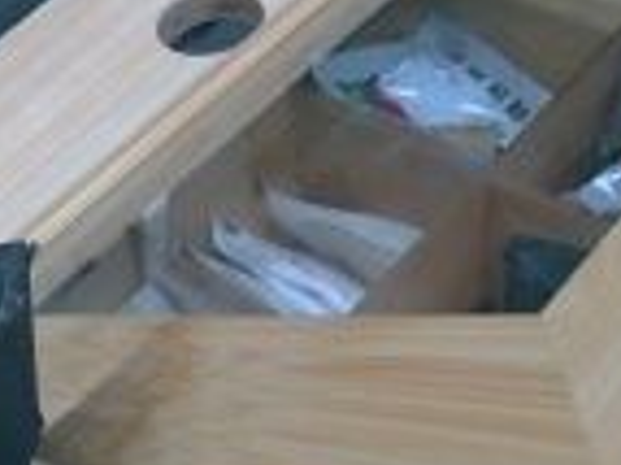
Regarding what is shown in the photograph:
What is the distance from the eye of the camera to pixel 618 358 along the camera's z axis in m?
0.079

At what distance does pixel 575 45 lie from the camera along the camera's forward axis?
305mm

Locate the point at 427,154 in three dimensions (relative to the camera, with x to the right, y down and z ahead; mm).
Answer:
(31, -21, 269)

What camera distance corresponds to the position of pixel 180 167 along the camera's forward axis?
10.74 inches

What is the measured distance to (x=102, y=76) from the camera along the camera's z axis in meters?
0.428

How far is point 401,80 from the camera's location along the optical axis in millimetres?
309

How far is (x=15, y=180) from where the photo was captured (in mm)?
388

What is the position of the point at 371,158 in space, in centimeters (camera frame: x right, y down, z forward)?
(1.6, -2.1, 28.0)

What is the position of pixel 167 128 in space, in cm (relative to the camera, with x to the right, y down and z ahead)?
(-4.2, -3.0, 27.6)

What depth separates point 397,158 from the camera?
27.5 cm

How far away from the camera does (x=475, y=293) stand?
0.899 ft

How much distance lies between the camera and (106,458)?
0.113 meters
